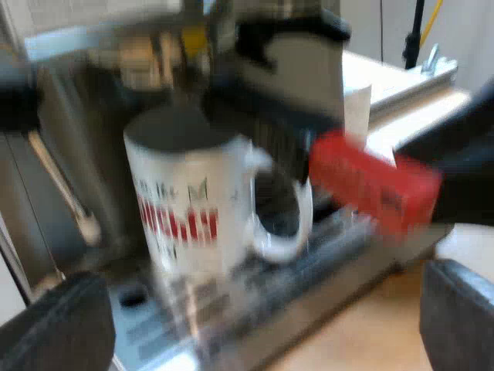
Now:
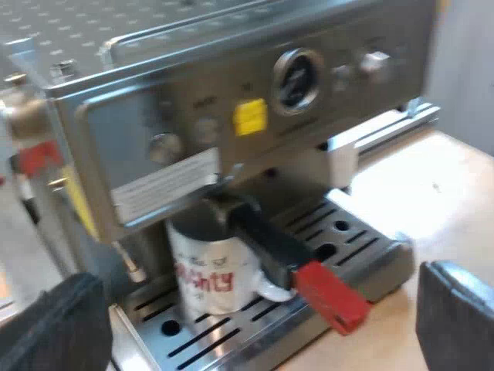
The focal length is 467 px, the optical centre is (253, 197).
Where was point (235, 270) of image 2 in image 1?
[219, 207]
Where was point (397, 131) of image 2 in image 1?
[412, 88]
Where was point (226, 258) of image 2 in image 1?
[207, 184]
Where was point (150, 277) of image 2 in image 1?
[105, 235]
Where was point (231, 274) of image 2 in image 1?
[214, 213]
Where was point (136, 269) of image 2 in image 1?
[84, 219]
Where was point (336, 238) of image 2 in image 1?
hidden
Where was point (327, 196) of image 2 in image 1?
hidden
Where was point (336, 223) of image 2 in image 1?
hidden
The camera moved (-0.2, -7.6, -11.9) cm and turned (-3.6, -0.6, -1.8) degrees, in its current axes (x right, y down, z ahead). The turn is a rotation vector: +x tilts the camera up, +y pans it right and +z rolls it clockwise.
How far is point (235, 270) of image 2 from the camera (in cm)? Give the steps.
Same point in image 1: (219, 207)
Lens distortion: small
With the camera's turn undone = (219, 207) rotated by (3.6, 0.6, 1.8) degrees = (224, 177)
Disparity in y = 177 - 270 = -93 px
Pixels from centre = 177 - 197 = -20 px
Depth = (focal length * move down - pixels from centre * move ahead) / disparity = (467 * (-7.6) - (-20) * (-11.9)) / (-93) = (-3549.2 - 238) / (-93) = -3787.2 / (-93) = 40.7 cm
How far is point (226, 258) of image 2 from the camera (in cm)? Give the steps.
Same point in image 1: (207, 184)
Lens distortion: small
With the camera's turn undone = (207, 184) rotated by (3.6, 0.6, 1.8) degrees = (213, 153)
Disparity in y = 153 - 258 = -105 px
Pixels from centre = 153 - 197 = -44 px
Depth = (focal length * move down - pixels from centre * move ahead) / disparity = (467 * (-7.6) - (-44) * (-11.9)) / (-105) = (-3549.2 - 523.6) / (-105) = -4072.8 / (-105) = 38.8 cm
